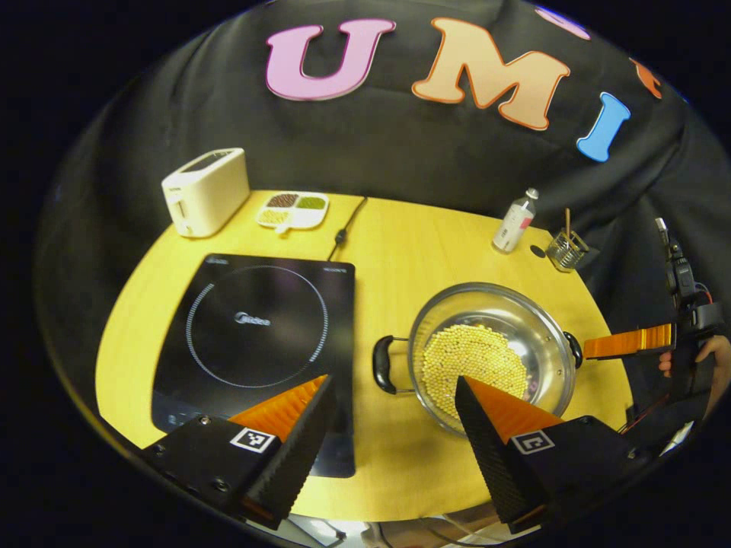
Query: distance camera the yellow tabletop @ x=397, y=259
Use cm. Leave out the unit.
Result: 47.2
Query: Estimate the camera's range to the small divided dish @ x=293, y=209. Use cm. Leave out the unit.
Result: 55.3
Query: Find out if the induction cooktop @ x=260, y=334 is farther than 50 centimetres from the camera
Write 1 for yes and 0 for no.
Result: 0
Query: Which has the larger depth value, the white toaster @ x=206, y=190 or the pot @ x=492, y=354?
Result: white toaster
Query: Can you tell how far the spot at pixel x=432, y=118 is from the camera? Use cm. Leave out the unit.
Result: 44.0
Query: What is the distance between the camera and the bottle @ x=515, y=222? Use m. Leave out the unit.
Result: 0.454
